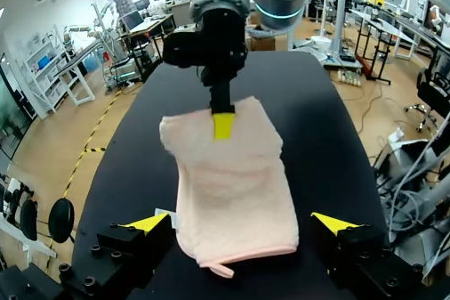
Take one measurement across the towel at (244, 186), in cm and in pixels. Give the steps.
Actual size ≈ 20.1 cm
Endpoints: (177, 199), (286, 178)
Size in pixels = √((286 − 177)² + (199 − 178)²) = 111 px
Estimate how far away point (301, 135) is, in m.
0.41
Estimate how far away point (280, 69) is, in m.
0.59
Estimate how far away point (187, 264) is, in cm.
26.1
